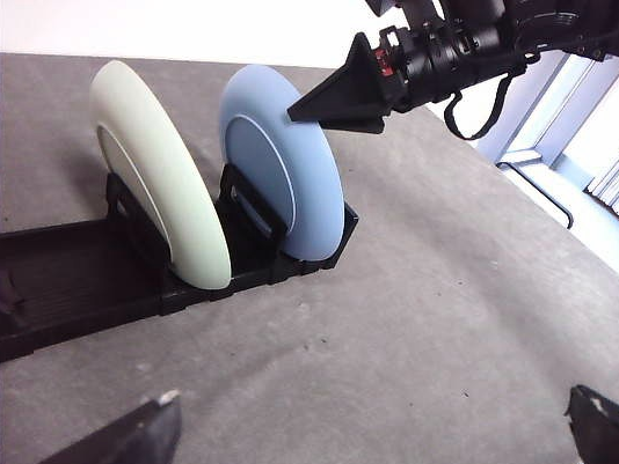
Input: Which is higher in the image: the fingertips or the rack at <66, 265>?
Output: the rack at <66, 265>
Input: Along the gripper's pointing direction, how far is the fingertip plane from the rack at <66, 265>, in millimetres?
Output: 334 millimetres
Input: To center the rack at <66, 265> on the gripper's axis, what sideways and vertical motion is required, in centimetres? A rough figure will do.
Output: 27 centimetres left; 8 centimetres down
